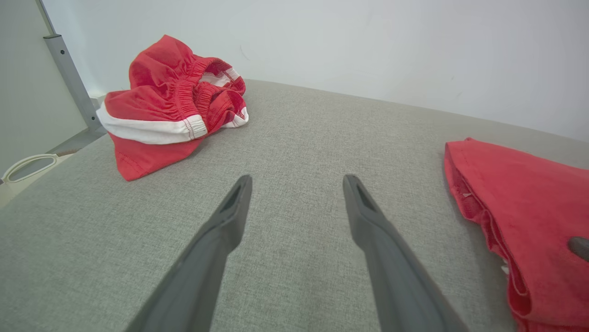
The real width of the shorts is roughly 4.6 inches.
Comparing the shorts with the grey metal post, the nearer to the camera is the shorts.
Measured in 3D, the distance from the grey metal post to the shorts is 28.3 inches.
